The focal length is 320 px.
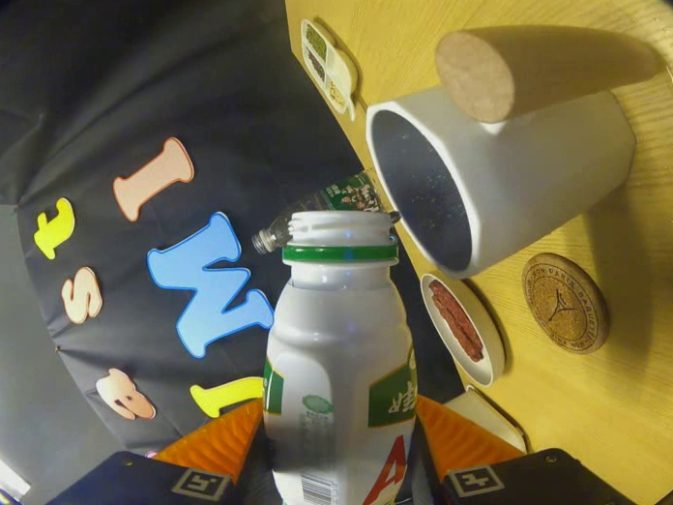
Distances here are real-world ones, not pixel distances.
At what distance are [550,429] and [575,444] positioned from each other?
0.194 ft

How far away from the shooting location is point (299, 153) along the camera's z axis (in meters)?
0.79

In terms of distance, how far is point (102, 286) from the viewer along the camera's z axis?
0.83 m

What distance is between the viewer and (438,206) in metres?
0.13

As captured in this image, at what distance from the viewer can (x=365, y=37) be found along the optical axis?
27.3 centimetres

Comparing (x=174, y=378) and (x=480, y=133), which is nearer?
(x=480, y=133)

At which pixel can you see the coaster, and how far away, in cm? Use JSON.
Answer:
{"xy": [566, 301], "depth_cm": 17.6}

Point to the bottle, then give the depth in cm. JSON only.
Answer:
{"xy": [339, 372], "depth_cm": 8.7}

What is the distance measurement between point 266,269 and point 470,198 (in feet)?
2.46

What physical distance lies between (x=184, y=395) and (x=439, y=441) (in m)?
0.99

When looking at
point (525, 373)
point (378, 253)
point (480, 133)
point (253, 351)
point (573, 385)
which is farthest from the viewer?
point (253, 351)

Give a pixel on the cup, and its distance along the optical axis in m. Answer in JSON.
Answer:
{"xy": [489, 169], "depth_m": 0.074}

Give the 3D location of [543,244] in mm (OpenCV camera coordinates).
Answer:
(145, -9, 189)

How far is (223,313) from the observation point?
31.50 inches

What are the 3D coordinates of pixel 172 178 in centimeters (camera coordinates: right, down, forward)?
(-47.0, -24.9, 80.5)

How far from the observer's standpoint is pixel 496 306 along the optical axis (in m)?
0.31

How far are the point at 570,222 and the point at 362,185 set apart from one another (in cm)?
24.1

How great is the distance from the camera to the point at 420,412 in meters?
0.11

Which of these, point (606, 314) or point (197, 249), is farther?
point (197, 249)

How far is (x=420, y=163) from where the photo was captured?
5.00 inches
